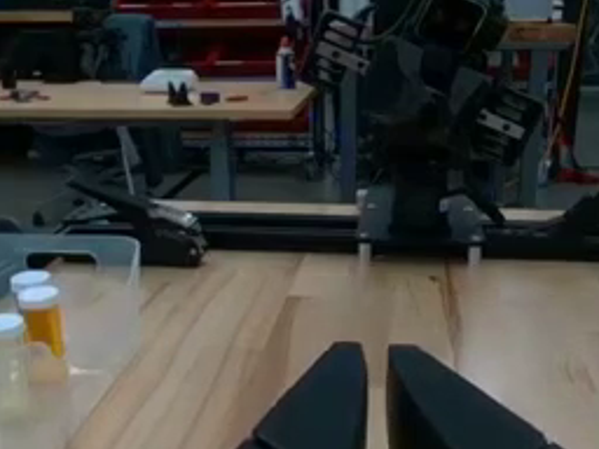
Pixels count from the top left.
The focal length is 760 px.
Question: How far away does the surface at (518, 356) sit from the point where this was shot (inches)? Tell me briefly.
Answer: The surface at (518, 356) has a depth from the camera of 21.5 inches.

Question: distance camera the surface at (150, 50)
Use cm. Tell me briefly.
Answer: The z-distance from the camera to the surface at (150, 50) is 338.0 centimeters.

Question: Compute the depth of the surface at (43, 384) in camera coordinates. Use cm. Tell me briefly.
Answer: The surface at (43, 384) sits 46.4 centimeters from the camera.

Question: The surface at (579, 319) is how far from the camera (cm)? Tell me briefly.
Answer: The z-distance from the camera to the surface at (579, 319) is 60.9 centimeters.

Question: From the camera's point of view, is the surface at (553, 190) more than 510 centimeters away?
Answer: no

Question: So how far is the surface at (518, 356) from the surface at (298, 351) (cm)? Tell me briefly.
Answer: The surface at (518, 356) and the surface at (298, 351) are 16.2 centimeters apart.

